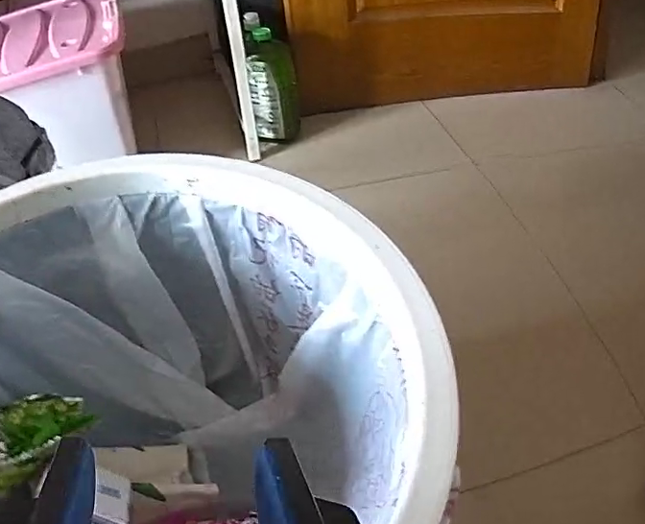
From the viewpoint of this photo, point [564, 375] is 79.0 cm away.
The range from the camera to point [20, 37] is 92.0 cm.
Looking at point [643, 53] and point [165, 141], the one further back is point [643, 53].
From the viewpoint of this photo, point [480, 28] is 121.1 cm away.
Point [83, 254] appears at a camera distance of 26.6 cm.
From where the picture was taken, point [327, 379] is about 25.4 cm away.
